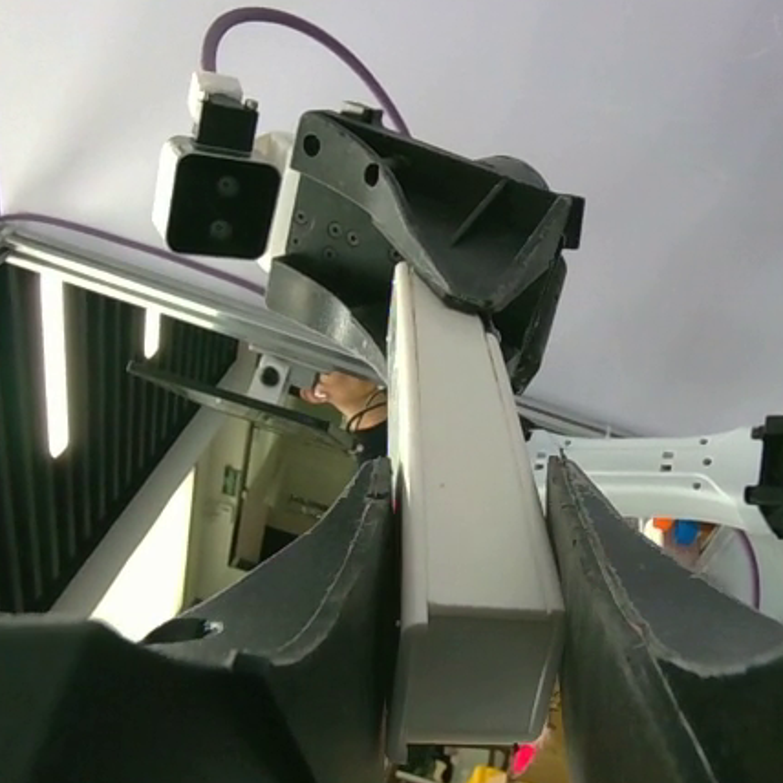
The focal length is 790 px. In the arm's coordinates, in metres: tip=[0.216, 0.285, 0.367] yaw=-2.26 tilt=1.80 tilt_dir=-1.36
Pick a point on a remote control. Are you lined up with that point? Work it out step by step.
Remote control: at (454, 438)
Where the gripper would land, going straight down: (477, 475)
Error right in the picture ≈ 0.004 m
Error up in the picture ≈ 0.002 m
Picture right, in the arm's axes = (cos(yaw), sin(yaw)) = (cos(-2.26), sin(-2.26)) = (-0.636, -0.772)
Picture up, in the arm's axes = (-sin(yaw), cos(yaw)) = (0.772, -0.636)
Move = error right * picture right + error up * picture up = 0.004 * (-0.636, -0.772) + 0.002 * (0.772, -0.636) = (-0.001, -0.004) m
New position = tip + move = (0.216, 0.285) + (-0.001, -0.004) = (0.215, 0.281) m
Distance to move = sqrt((-0.001)^2 + (-0.004)^2) = 0.004 m
Lined up (within 0.02 m)? 0.004 < 0.02, so yes
